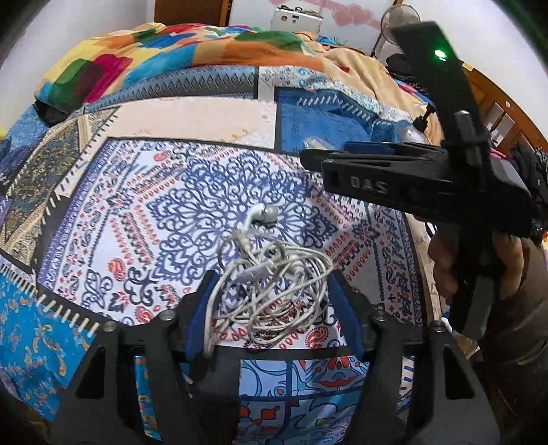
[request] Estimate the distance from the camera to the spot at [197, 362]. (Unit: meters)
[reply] 0.095 m
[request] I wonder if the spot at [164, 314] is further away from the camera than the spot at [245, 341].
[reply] no
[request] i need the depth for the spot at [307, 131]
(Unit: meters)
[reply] 0.223 m
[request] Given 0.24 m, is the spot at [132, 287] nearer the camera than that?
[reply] yes
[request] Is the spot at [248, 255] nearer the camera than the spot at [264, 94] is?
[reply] yes
